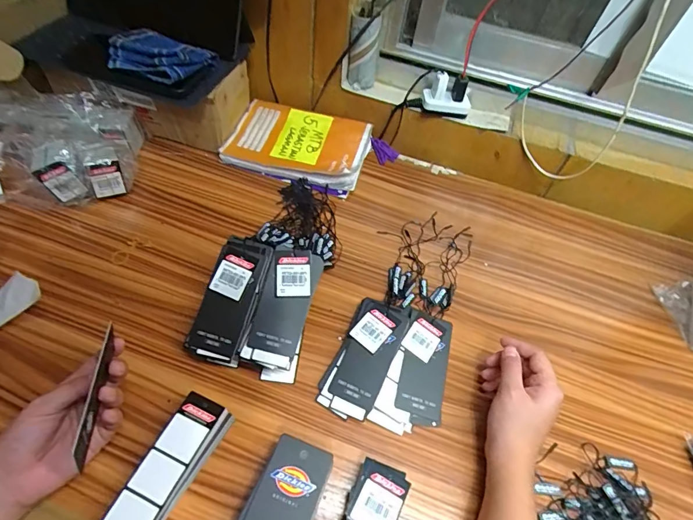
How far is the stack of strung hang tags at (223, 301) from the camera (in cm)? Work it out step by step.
Edges: (247, 239), (209, 360)
Physical span ≈ 13.3 cm
Apparent span = sqrt((247 - 209)^2 + (360 - 239)^2) = 127 px
Focal length ≈ 400 px
Depth = focal length * physical span / apparent span = 400 * 13.3 / 127 = 41.9 cm
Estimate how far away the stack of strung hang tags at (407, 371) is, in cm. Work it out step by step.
Edges: (443, 320), (398, 434)
Physical span ≈ 12.9 cm
Apparent span = sqrt((443 - 398)^2 + (434 - 320)^2) = 123 px
Depth = focal length * physical span / apparent span = 400 * 12.9 / 123 = 42.0 cm
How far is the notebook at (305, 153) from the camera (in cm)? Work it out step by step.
Edges: (236, 126), (363, 165)
Physical span ≈ 20.3 cm
Apparent span = sqrt((363 - 236)^2 + (165 - 126)^2) = 133 px
Depth = focal length * physical span / apparent span = 400 * 20.3 / 133 = 61.1 cm
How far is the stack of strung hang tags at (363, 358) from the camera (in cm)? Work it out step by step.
Edges: (386, 304), (337, 414)
Physical span ≈ 12.8 cm
Apparent span = sqrt((386 - 337)^2 + (414 - 304)^2) = 120 px
Depth = focal length * physical span / apparent span = 400 * 12.8 / 120 = 42.7 cm
